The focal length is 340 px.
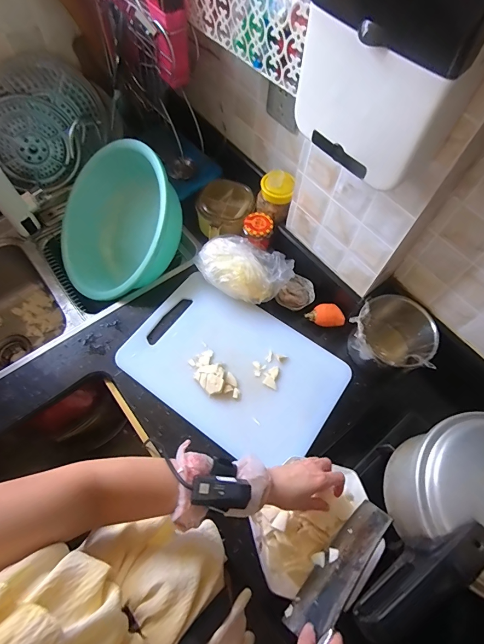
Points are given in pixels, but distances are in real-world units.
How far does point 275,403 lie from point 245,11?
0.663 meters

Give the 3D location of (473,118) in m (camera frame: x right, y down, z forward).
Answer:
(0.258, -0.227, 0.384)

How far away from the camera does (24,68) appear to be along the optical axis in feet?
2.462

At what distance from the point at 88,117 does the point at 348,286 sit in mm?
751

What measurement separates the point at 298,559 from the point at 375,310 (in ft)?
1.545

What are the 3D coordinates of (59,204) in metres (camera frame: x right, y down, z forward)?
(-0.492, -0.318, 0.932)

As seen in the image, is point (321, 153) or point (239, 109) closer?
point (321, 153)

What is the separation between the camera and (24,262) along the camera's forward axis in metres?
0.956

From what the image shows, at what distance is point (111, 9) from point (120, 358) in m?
0.684

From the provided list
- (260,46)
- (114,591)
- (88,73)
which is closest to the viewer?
(114,591)

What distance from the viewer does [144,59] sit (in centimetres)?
70.2

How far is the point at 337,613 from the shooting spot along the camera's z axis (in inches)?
17.19

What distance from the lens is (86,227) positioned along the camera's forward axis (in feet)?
3.099

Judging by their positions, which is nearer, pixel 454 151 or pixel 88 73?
pixel 454 151

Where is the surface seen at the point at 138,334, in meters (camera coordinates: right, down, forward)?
(-0.228, 0.028, 0.757)

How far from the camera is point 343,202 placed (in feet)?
2.022

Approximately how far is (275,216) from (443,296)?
0.388 metres

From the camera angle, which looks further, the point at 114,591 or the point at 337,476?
the point at 337,476

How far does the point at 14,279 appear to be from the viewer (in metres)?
0.983

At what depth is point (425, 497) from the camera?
438mm

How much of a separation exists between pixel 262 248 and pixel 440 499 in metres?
0.579

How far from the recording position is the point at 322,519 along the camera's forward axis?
0.571m

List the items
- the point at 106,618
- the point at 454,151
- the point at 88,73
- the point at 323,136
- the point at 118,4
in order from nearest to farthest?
the point at 106,618
the point at 454,151
the point at 323,136
the point at 118,4
the point at 88,73
